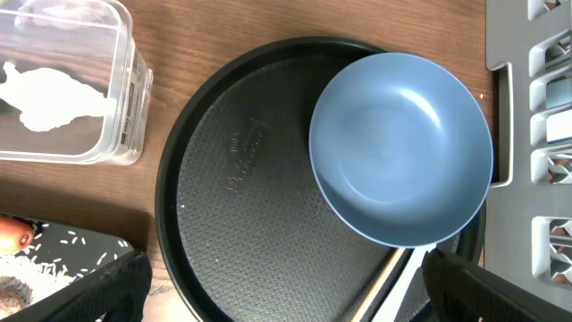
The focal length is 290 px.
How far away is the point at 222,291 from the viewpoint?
11.73 inches

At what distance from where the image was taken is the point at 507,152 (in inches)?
12.97

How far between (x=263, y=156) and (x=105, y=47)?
0.681 ft

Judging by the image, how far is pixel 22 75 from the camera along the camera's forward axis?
27.6cm

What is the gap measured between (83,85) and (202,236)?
193 mm

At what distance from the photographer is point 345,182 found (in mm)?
327

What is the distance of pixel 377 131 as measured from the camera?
34.1cm

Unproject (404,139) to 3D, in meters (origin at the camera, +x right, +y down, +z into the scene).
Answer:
(0.138, -0.026, 0.344)

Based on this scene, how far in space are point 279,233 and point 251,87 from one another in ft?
0.54

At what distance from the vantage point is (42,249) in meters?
0.28

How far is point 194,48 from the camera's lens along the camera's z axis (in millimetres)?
332

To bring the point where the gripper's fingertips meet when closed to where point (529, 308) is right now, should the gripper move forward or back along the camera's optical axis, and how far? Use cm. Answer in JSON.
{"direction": "back", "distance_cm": 3.4}

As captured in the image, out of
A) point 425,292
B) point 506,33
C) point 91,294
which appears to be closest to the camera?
point 91,294

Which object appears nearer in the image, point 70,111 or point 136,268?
point 136,268

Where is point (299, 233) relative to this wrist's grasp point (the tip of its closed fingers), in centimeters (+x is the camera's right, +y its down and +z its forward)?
(1.4, 4.4, 22.2)

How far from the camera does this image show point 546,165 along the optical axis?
295 millimetres

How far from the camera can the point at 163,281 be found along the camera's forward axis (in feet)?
0.96

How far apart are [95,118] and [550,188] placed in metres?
0.46

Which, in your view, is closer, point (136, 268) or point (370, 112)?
point (136, 268)

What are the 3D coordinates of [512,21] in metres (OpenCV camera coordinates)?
(0.274, -0.171, 0.350)

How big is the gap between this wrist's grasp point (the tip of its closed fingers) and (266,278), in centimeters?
23.0

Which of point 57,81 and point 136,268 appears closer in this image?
point 136,268

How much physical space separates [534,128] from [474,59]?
0.12 metres

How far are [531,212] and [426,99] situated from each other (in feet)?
0.51

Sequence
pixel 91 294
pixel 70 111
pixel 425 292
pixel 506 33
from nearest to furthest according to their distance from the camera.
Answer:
pixel 91 294, pixel 70 111, pixel 425 292, pixel 506 33

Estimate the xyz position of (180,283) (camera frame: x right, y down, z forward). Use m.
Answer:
(-0.103, 0.117, 0.276)

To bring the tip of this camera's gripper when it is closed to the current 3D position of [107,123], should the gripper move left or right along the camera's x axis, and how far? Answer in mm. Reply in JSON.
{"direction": "left", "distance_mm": 138}
